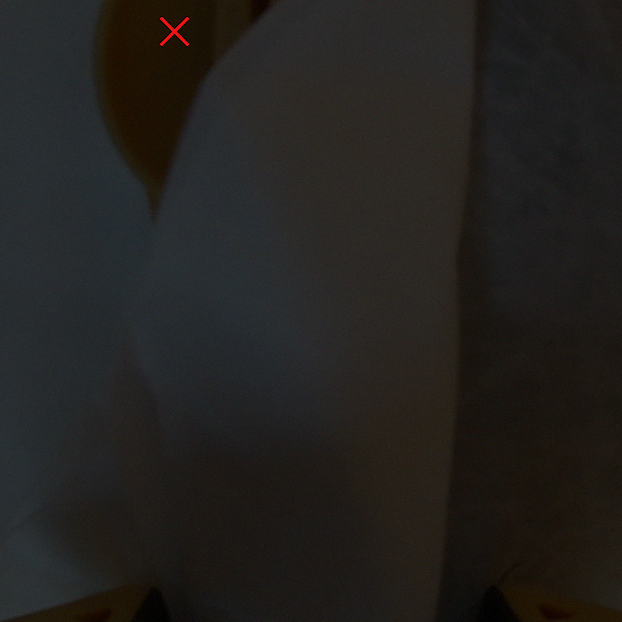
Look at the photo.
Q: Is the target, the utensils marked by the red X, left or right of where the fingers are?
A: Left
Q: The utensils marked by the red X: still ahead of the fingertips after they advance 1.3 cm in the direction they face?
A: Yes
